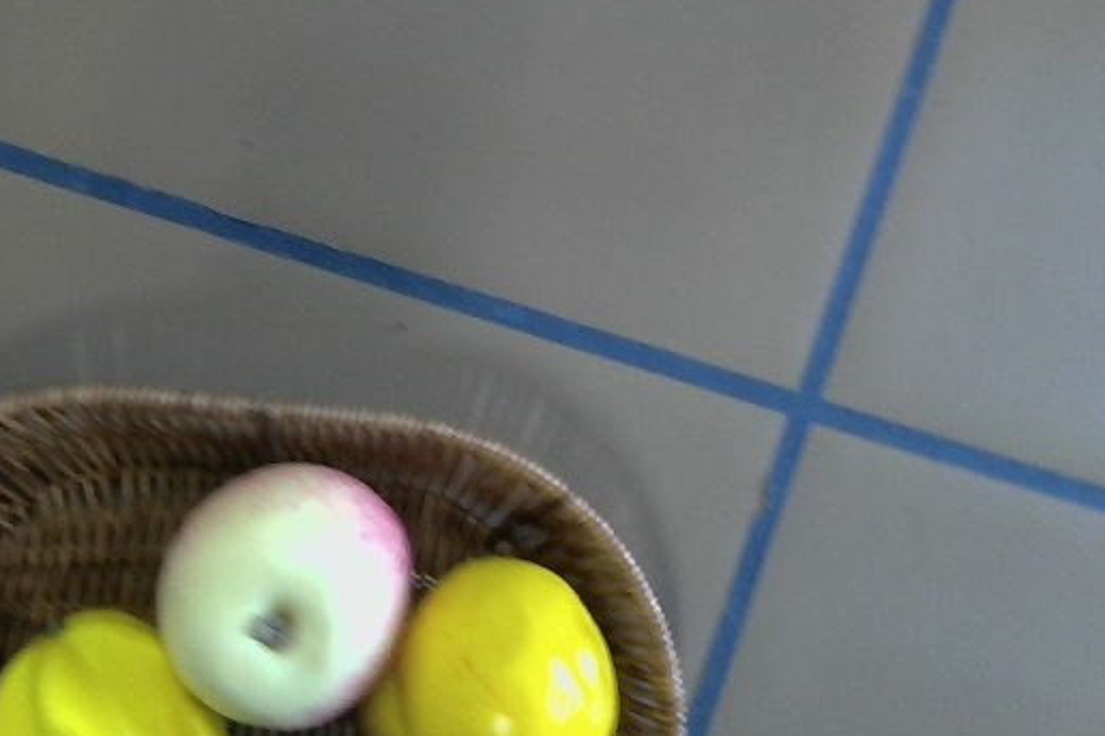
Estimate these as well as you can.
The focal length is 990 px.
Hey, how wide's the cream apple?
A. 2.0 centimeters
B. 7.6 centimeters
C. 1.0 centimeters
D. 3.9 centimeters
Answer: B.
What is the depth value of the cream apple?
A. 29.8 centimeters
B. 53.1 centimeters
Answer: A.
